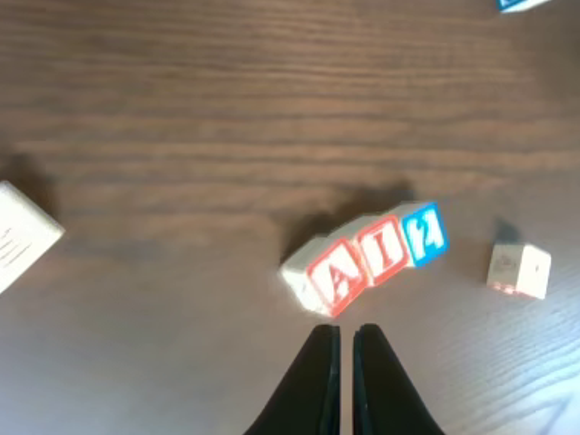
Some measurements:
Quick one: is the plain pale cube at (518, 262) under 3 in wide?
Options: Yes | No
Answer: Yes
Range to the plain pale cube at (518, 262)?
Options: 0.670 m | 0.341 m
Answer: 0.341 m
